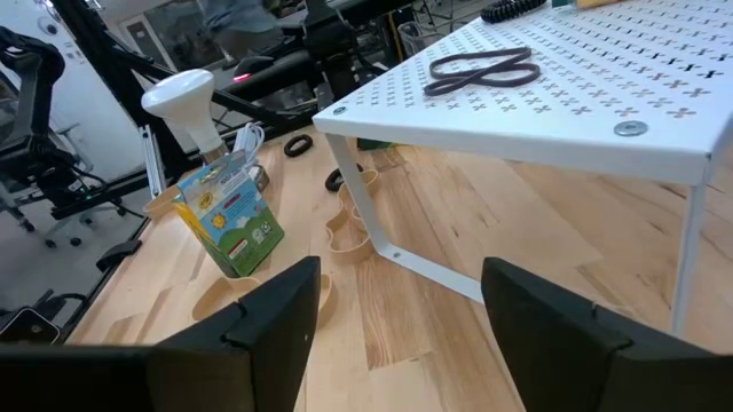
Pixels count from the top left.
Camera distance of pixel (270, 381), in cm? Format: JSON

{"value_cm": 6.8}

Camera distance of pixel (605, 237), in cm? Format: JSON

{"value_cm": 27.1}

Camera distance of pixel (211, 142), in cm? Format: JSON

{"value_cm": 50.6}

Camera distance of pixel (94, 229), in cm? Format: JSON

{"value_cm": 305.3}

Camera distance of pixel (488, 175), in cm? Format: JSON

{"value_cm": 38.3}

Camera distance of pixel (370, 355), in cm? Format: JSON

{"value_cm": 25.6}

